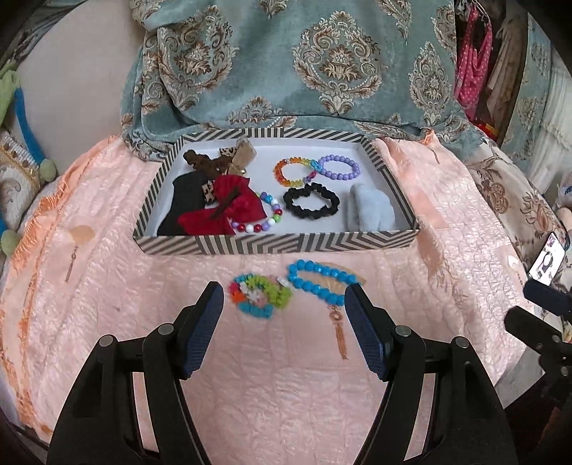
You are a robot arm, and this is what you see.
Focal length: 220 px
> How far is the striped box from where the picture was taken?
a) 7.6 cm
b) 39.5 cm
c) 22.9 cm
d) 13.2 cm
c) 22.9 cm
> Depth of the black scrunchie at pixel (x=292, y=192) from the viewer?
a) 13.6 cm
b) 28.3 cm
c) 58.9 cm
b) 28.3 cm
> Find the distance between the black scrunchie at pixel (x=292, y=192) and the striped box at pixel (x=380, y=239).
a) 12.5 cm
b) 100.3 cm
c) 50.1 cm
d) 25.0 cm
a) 12.5 cm
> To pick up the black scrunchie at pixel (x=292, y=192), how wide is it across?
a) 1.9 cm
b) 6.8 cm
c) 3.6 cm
b) 6.8 cm
